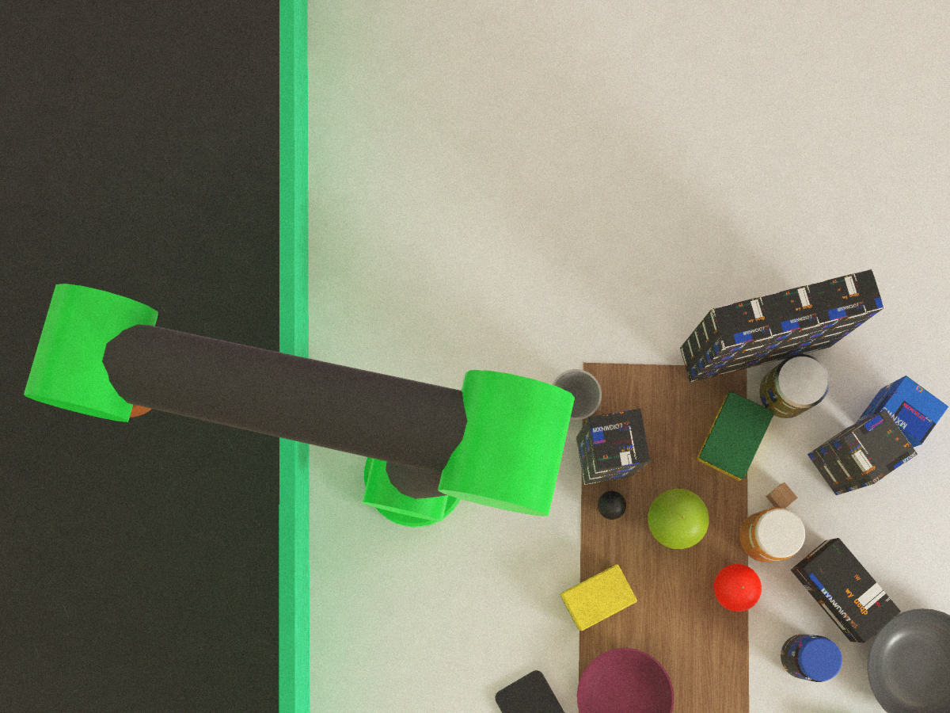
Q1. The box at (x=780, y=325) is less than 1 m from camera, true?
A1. nope

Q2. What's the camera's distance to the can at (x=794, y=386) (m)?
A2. 1.86

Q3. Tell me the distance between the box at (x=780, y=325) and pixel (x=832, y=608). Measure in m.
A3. 0.42

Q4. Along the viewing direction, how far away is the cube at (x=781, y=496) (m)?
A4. 1.91

